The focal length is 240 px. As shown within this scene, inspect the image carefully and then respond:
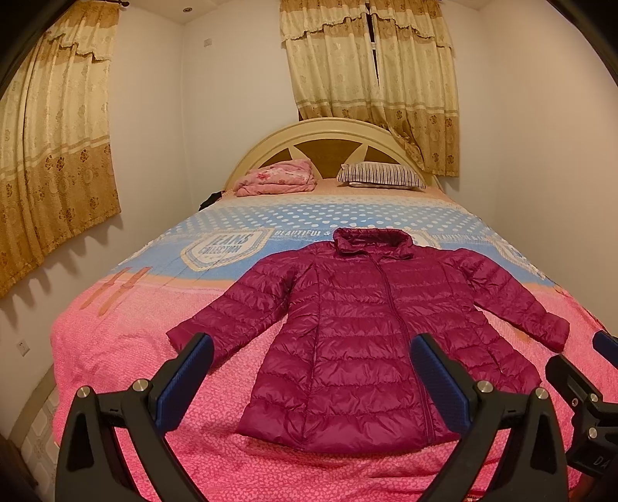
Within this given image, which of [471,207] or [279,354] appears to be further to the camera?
[471,207]

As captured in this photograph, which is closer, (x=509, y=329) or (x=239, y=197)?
(x=509, y=329)

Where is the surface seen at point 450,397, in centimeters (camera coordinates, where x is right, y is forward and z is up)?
(4.9, 6.6, -4.6)

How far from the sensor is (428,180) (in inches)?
66.93

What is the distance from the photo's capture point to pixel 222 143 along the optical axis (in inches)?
73.10

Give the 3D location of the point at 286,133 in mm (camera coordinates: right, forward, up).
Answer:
(-200, 1713, 1096)

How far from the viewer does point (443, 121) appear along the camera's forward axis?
1.440 metres

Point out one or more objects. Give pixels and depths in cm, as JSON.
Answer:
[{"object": "bed", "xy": [116, 348], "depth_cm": 35.0}, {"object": "magenta quilted puffer jacket", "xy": [371, 328], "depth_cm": 37.2}, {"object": "striped pillow", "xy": [381, 176], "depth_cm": 150.1}, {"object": "cream headboard", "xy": [328, 131], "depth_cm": 166.1}, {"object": "folded pink blanket", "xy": [276, 178], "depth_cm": 149.8}]

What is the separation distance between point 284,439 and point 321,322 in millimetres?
206

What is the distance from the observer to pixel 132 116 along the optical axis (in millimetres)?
1191

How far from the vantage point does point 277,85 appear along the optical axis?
156.0cm

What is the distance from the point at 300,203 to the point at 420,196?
29.63 inches

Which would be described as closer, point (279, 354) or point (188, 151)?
point (279, 354)

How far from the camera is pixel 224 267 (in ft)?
2.124

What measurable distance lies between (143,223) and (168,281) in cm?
144.4

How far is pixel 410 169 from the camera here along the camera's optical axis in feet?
5.003

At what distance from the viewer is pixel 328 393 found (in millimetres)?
284

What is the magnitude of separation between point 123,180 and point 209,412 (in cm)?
185.1
